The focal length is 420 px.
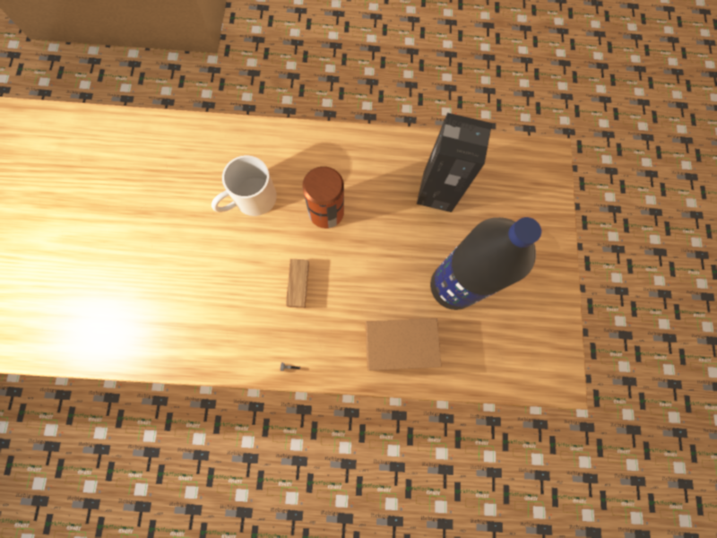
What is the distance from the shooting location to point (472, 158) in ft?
1.975

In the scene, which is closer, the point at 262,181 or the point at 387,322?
the point at 387,322

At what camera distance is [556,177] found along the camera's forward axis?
813mm

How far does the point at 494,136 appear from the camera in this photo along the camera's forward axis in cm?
82.9

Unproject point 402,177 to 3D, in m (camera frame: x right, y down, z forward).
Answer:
(0.084, -0.173, 0.802)

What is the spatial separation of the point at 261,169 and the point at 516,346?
0.545m

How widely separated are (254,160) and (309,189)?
0.129m

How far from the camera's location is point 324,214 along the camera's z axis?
70.0 cm

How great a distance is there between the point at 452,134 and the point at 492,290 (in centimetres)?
23.2

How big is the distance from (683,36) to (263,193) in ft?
7.261

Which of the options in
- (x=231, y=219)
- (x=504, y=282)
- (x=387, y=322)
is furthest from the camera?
(x=231, y=219)

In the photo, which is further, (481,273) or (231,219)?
(231,219)

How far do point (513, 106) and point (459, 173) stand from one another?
53.59 inches

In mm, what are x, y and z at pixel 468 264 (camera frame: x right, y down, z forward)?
(139, -6, 534)

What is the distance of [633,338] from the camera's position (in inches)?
61.91

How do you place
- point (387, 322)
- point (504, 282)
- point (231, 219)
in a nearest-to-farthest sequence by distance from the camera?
point (504, 282) → point (387, 322) → point (231, 219)

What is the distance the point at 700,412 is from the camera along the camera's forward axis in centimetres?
151.8

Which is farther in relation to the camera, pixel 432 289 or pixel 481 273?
pixel 432 289

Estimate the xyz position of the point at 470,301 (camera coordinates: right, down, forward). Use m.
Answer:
(0.174, 0.051, 0.652)

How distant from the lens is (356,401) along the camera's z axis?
4.883 feet

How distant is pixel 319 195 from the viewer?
2.156 feet

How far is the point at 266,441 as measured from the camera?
1448 mm

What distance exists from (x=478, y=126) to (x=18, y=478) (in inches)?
69.55
